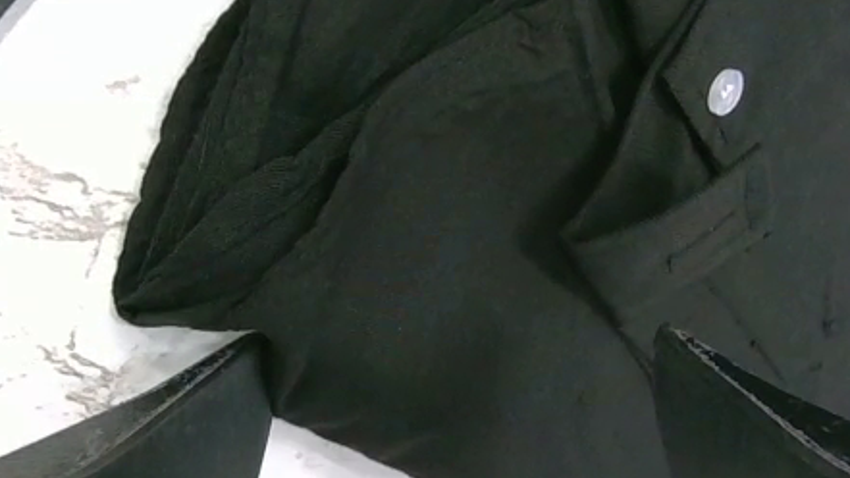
Would the small white button seen at (725,95) mostly fit inside a crop of the image's right half? Answer: yes
Pulling the small white button seen at (725,95) to centre it in the picture: is the trailing edge its left or right side? Answer: right
